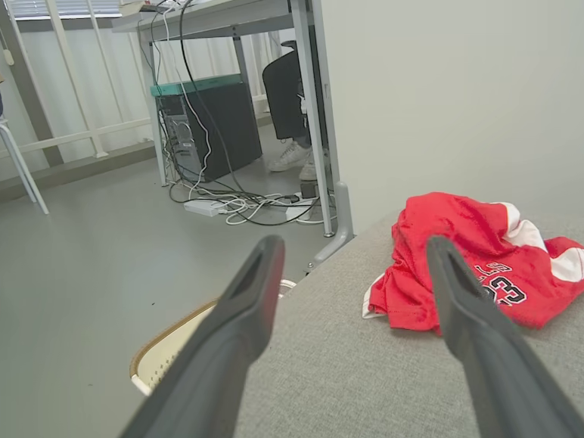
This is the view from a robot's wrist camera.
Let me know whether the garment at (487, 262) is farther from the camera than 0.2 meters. yes
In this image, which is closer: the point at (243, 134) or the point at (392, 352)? the point at (392, 352)
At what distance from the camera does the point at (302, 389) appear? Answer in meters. 0.272 meters
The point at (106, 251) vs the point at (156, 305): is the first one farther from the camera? yes
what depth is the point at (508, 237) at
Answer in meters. 0.335 meters
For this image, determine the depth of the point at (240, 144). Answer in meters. 2.108 meters
